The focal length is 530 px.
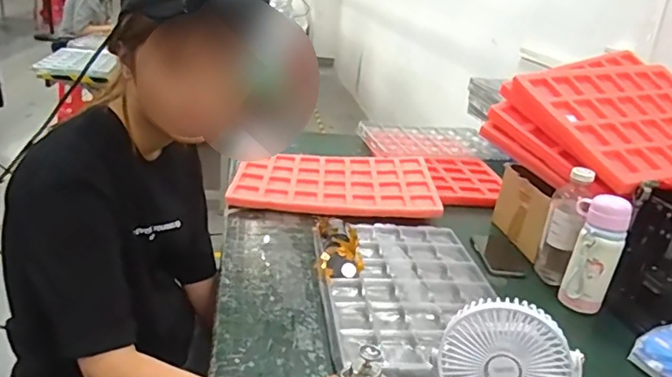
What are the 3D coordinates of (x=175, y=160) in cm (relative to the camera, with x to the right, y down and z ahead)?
(-27.1, -4.7, 89.2)

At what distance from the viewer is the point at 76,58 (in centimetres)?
236.3

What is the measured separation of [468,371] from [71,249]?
574 millimetres

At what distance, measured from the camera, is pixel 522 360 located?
0.61 m

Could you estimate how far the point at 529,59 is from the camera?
7.654 ft

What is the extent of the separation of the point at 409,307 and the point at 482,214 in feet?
1.81

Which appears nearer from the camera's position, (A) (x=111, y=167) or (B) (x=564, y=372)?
(B) (x=564, y=372)

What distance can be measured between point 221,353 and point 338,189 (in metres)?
0.62

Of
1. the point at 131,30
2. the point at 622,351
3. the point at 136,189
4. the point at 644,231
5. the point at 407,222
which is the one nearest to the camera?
the point at 131,30

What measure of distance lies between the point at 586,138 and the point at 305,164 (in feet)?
2.36

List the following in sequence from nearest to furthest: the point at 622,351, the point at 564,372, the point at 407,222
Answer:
the point at 564,372 < the point at 622,351 < the point at 407,222

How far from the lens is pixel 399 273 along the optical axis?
3.241 ft

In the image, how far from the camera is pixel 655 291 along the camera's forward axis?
934 millimetres

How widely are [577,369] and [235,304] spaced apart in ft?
1.73

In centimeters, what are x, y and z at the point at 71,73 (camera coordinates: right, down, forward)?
(-119.3, -51.9, 238.6)

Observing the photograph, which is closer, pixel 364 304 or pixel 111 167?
pixel 111 167

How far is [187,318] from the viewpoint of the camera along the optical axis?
3.457 ft

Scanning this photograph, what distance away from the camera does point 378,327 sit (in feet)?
2.71

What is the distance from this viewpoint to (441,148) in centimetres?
172.5

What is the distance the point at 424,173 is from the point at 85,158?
914 millimetres

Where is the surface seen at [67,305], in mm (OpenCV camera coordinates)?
(-410, 178, 807)

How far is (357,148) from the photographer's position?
5.994 ft

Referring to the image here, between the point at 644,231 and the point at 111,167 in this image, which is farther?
the point at 644,231
